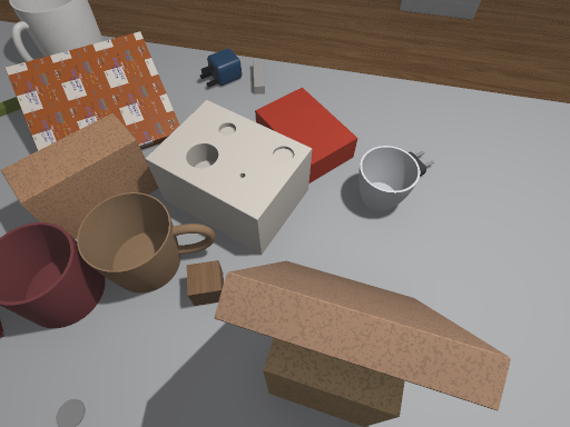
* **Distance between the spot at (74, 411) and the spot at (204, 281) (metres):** 0.165
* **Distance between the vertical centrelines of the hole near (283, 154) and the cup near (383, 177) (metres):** 0.120
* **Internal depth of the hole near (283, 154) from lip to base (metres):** 0.004
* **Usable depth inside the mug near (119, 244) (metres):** 0.071
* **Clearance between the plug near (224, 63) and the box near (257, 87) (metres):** 0.018
